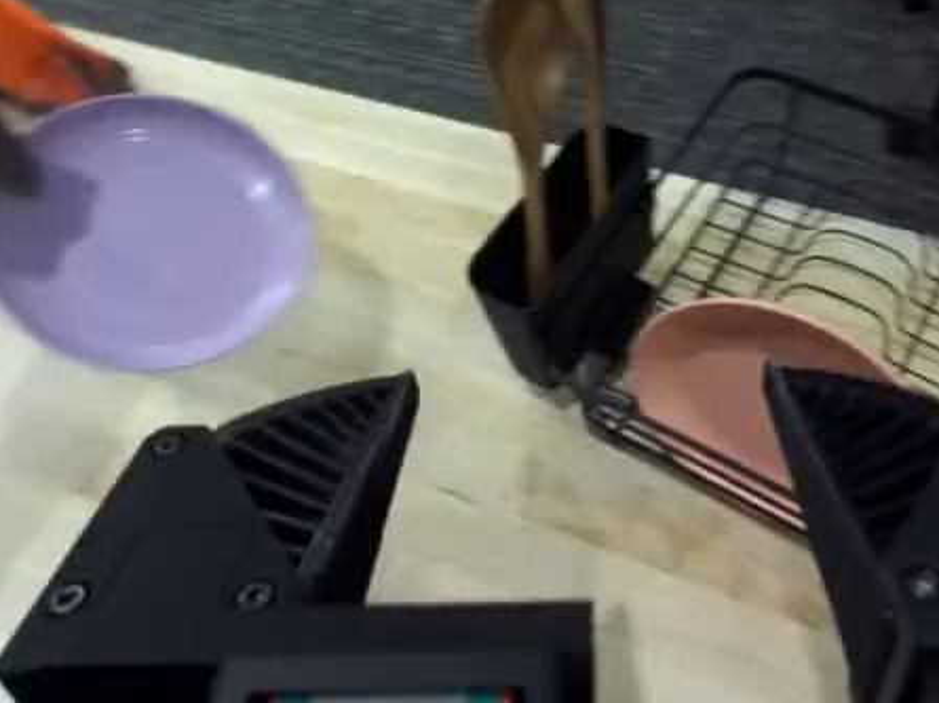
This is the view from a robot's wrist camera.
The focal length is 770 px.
The physical width of the plate at (150, 229) comes out to 165 mm.
